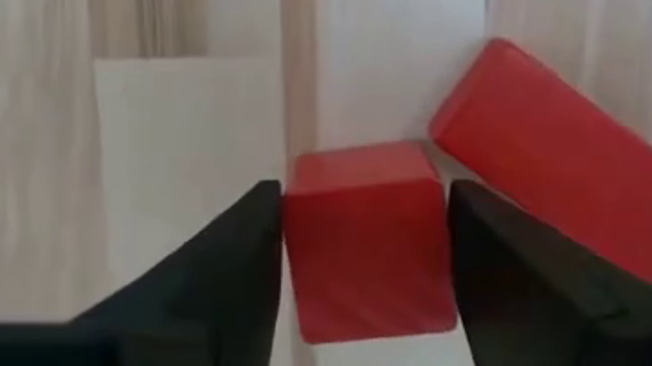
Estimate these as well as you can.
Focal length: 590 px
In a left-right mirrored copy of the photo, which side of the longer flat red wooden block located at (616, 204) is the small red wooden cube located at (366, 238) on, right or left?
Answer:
Right.
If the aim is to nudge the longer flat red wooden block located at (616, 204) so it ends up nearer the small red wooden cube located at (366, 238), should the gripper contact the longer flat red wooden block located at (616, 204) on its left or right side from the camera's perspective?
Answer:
Right.
